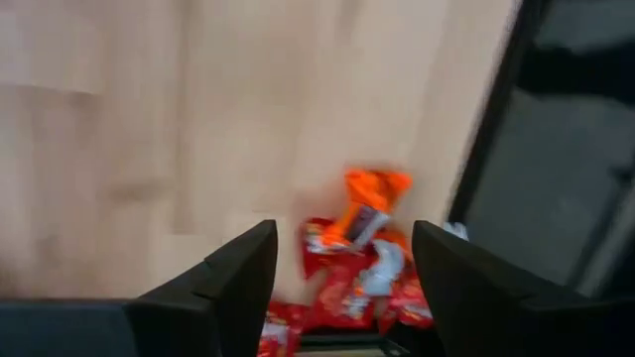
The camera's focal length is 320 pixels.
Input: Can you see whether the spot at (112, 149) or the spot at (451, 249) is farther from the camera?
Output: The spot at (112, 149)
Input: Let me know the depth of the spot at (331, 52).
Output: 8.5 inches
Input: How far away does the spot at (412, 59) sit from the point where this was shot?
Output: 8.9 inches
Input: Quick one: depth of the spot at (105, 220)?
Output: 9.0 inches
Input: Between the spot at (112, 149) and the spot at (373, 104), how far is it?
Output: 7.1 inches
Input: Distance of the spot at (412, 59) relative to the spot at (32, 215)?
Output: 11.2 inches
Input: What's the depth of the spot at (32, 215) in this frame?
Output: 8.5 inches
